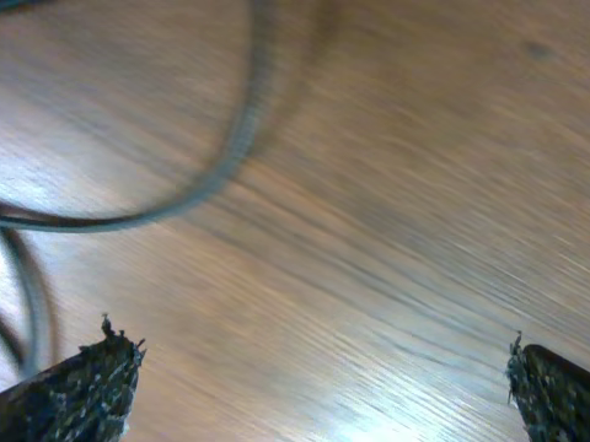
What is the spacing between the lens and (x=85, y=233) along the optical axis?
155mm

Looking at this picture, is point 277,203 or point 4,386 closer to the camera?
point 277,203

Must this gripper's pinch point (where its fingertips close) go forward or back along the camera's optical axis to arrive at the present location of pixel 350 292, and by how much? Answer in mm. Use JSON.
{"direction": "forward", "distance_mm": 53}

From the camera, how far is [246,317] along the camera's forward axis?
15.5 cm

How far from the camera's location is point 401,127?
0.13 metres

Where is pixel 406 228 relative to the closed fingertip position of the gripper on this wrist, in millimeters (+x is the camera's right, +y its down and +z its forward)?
(31, -31, 45)

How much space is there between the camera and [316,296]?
0.491ft

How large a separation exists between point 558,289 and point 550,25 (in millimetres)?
91

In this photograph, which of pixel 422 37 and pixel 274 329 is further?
pixel 274 329

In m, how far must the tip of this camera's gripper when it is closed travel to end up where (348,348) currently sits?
0.06

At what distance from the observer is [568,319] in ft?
0.46

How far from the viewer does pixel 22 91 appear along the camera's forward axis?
0.15 metres

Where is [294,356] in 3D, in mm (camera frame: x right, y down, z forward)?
(0, 53, 157)

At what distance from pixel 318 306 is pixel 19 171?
119mm

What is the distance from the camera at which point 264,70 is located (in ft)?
0.44

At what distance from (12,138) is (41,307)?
0.07m

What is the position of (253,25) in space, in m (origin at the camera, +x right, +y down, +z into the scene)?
(-0.013, -0.063, 0.131)

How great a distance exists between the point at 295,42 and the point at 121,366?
0.10 metres

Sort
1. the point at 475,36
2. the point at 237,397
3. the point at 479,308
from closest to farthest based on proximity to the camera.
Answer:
1. the point at 475,36
2. the point at 479,308
3. the point at 237,397

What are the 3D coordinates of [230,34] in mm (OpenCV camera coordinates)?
(-21, -61, 132)

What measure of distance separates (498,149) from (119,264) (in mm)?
143

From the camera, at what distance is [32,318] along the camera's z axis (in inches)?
6.57

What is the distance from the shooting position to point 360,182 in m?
0.14

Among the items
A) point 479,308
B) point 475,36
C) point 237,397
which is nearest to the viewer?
point 475,36

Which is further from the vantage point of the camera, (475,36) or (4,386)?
(4,386)

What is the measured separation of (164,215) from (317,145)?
0.06 m

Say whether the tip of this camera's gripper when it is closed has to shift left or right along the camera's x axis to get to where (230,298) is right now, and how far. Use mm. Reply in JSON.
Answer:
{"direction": "left", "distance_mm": 32}
